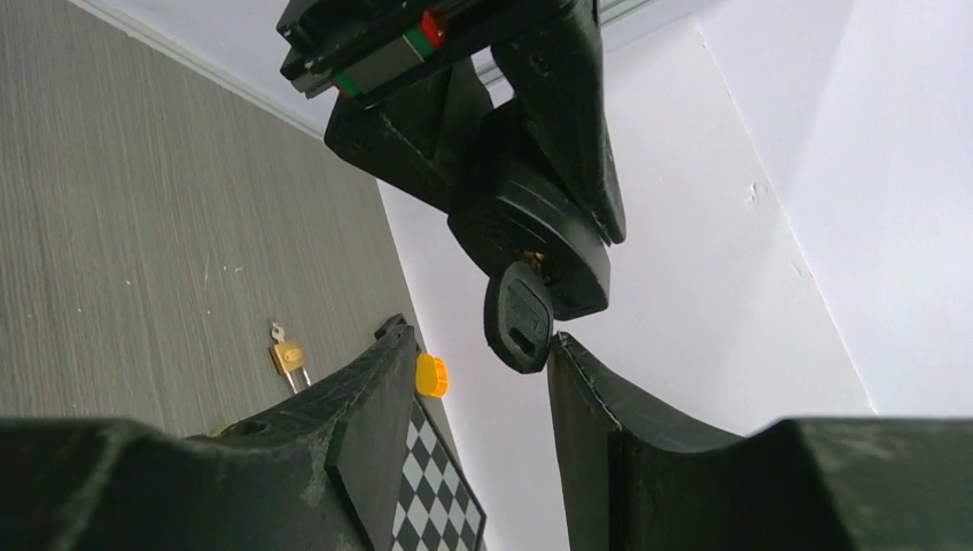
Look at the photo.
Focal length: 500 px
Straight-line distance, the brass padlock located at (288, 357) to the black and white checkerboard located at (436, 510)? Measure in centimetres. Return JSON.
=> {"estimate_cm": 29}
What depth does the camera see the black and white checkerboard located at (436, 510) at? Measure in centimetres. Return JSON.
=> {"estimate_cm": 63}
